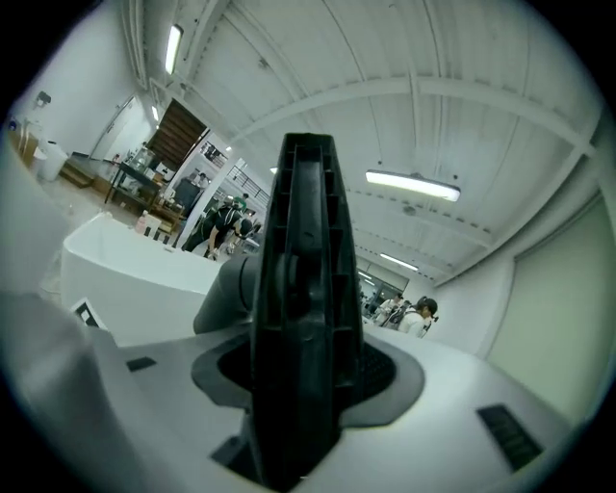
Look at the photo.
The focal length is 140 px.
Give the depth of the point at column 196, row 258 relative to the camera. 52.7 inches
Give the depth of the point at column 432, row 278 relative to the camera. 144.8 inches
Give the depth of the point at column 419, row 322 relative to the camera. 47.9 inches
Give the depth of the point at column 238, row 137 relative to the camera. 106.9 inches
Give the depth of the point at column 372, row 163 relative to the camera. 76.5 inches
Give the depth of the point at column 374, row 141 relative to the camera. 61.1 inches
